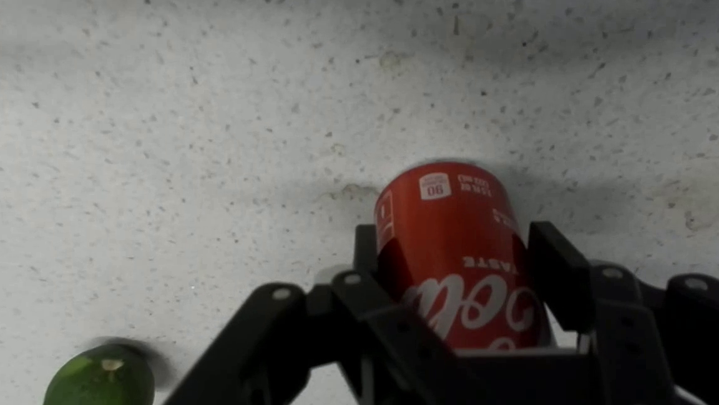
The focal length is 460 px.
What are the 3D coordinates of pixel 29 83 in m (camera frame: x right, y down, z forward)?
(-0.121, -0.044, 0.170)

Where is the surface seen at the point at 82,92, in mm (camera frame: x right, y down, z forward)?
(-103, -41, 172)

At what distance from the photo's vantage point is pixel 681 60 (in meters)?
0.149

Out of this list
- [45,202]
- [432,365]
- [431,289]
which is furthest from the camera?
[45,202]

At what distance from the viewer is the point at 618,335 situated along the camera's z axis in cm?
8.8

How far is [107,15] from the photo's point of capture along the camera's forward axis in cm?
15.1

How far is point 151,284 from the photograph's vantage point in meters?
0.248

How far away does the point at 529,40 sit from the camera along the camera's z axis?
0.147 m

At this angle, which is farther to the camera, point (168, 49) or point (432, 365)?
point (168, 49)

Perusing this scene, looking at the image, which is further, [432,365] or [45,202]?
[45,202]

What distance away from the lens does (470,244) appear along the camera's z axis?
0.145m

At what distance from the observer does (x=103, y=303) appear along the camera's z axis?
0.863ft

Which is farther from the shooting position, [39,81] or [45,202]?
[45,202]

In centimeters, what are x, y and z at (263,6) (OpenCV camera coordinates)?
(-3.1, -6.3, 14.6)

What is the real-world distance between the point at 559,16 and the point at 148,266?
0.217 m

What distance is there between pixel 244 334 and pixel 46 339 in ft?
0.857

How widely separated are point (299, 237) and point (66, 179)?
0.339ft

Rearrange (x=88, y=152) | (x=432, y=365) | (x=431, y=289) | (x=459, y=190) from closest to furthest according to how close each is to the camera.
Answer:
(x=432, y=365), (x=431, y=289), (x=459, y=190), (x=88, y=152)

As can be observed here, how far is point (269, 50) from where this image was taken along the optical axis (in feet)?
0.512

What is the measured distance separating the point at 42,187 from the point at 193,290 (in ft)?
0.284

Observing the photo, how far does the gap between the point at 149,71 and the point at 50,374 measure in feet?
0.887

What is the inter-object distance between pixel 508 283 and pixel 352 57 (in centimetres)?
9.0

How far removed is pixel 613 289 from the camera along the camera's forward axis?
110mm
